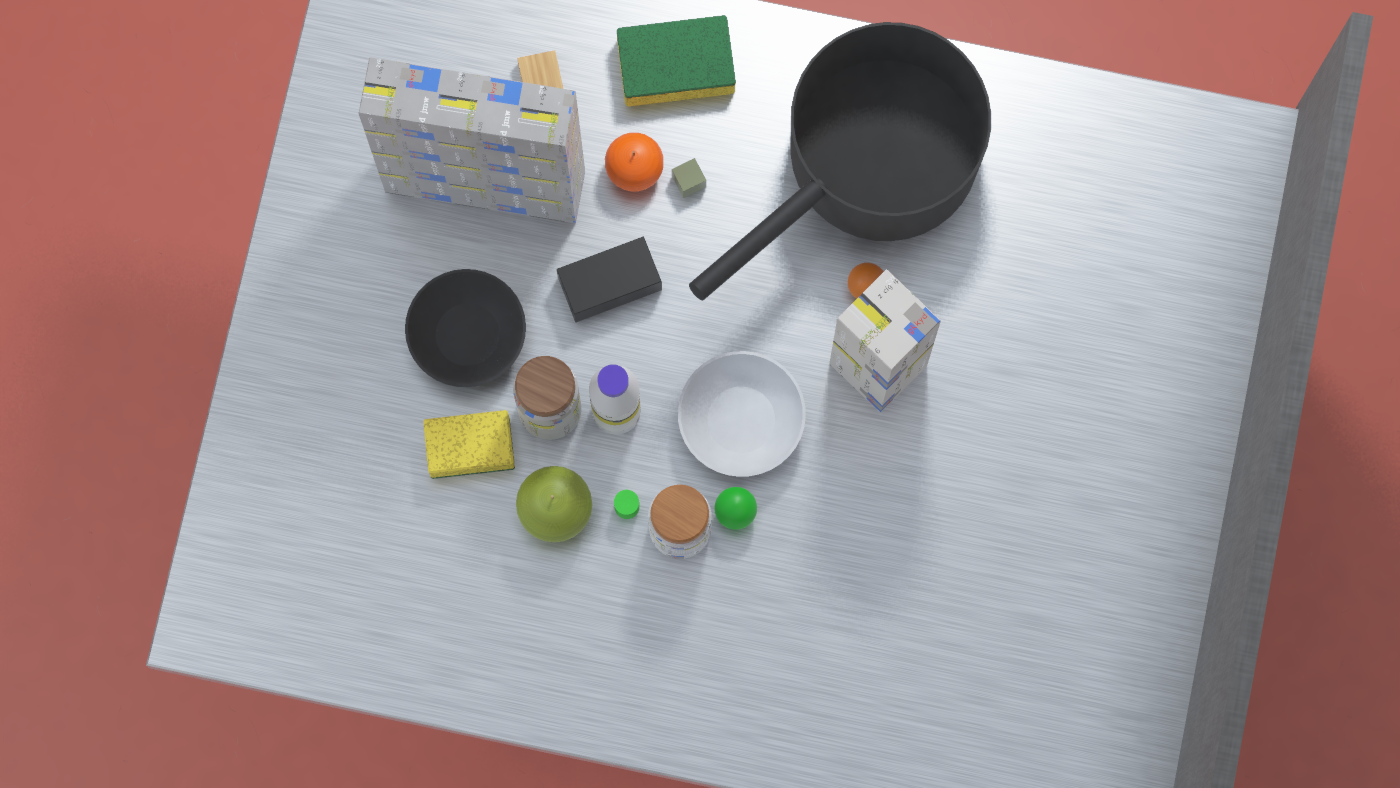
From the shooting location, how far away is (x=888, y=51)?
360.9 centimetres

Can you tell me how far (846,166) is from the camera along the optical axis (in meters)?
3.614

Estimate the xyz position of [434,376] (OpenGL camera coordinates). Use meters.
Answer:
(-0.266, 0.018, -3.539)

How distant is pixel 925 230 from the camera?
11.782 feet

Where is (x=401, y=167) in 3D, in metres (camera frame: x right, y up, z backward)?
(-0.296, 0.224, -3.500)

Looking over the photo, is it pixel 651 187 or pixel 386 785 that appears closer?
pixel 651 187

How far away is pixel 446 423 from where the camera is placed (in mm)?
3530

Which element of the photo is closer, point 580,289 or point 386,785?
point 580,289

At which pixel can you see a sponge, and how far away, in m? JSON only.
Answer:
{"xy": [676, 60], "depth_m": 3.602}

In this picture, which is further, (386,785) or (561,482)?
(386,785)

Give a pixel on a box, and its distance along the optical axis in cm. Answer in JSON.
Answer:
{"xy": [474, 139], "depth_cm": 334.9}

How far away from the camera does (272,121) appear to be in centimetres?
432.0

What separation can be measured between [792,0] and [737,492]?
1025 millimetres

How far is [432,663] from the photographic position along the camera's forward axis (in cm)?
351.6

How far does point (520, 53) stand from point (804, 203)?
14.36 inches

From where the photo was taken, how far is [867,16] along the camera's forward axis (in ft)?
14.263

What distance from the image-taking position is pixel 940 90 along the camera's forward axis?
11.911 ft

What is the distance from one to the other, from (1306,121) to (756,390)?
0.613 meters

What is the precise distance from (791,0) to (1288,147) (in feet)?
2.980
